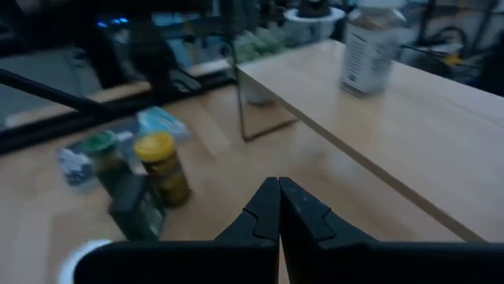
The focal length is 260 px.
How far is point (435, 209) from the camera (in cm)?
18.1
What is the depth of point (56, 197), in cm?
40.7
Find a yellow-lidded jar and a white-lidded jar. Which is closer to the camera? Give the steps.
Yellow-lidded jar: at (154, 146), depth ≈ 31.9 cm
White-lidded jar: at (375, 20), depth ≈ 23.1 cm
Compare the depths: 23.1 < 31.9
Closer: white-lidded jar
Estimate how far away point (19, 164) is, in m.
0.48
